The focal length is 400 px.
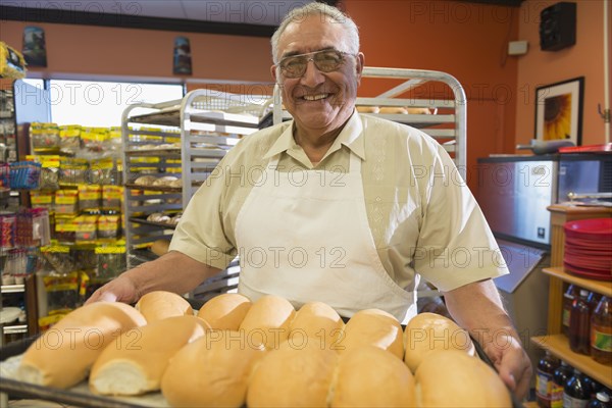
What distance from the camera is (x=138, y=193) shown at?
3609mm

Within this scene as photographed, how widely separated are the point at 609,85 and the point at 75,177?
465cm

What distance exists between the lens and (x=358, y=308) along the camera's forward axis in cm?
127

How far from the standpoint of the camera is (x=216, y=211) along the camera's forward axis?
60.0 inches

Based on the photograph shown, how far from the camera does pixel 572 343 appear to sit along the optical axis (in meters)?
2.38

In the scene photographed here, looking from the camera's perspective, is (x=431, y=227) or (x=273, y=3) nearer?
(x=431, y=227)

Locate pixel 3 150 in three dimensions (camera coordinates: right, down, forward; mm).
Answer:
(-2152, -381, 2877)

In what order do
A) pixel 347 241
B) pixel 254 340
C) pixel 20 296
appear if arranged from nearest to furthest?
pixel 254 340
pixel 347 241
pixel 20 296

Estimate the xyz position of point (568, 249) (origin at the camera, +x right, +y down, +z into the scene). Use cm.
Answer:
(151, 26, 232)

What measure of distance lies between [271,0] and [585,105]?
356 centimetres

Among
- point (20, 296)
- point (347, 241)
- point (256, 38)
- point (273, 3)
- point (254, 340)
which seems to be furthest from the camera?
point (256, 38)

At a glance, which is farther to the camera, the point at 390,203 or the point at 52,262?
the point at 52,262

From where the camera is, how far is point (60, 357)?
636mm

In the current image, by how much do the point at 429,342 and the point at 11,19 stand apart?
6631 millimetres

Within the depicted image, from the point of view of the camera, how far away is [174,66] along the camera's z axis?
5.54 m

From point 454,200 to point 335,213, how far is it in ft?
1.27

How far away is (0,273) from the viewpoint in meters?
2.74

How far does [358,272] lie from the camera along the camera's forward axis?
4.17 feet

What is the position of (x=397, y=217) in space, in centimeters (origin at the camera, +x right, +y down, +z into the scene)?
(30, 4, 131)

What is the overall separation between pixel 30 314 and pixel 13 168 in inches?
51.4

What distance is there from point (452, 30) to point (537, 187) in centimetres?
212

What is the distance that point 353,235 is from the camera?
4.22 feet

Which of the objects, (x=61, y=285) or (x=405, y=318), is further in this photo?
(x=61, y=285)
